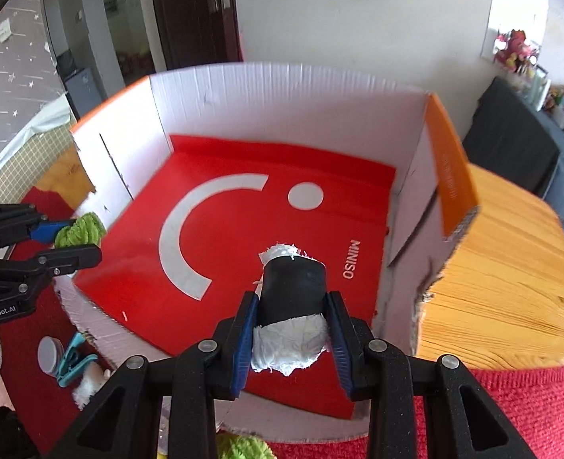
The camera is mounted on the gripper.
* **distance from the spot at pixel (116,109) to the spot at pixel (177,197) (mm):** 116
* **depth at the spot at pixel (489,340) (mm):** 133
* **viewer distance to the spot at pixel (405,291) (mm):** 131
* **depth to the spot at pixel (184,183) (mm):** 246
* **d(the spot at pixel (184,183), the spot at pixel (405,291)) (mm):** 229
* **the spot at pixel (253,349) z distance from camera (mm):** 95
* **foreground pick, the spot at pixel (439,270) vs the spot at pixel (116,109):** spot at pixel (439,270)
* **est. distance the spot at pixel (439,270) to the spot at pixel (489,340) (mm):** 131
